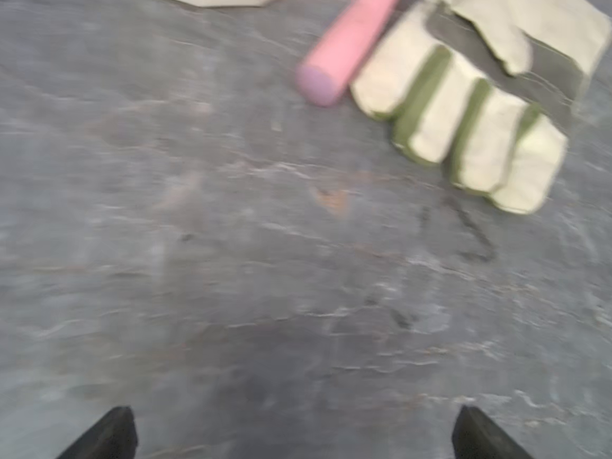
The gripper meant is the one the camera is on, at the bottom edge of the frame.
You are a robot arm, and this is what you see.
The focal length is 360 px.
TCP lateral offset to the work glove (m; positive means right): 0.120
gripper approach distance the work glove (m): 0.191
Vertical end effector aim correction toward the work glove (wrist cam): up
